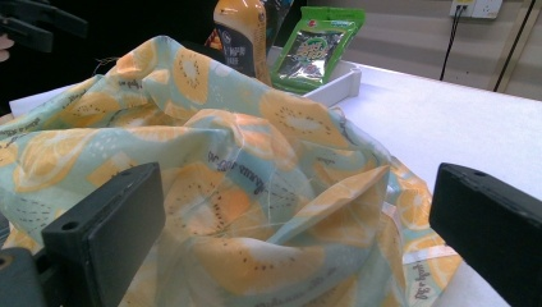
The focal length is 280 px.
line length the surface at (463, 51) to the bottle at (240, 39): 1390 mm
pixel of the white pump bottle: not in the image
the surface at (435, 88) / the surface at (394, 21) distance: 1229 mm
depth at the surface at (97, 273): 56 mm
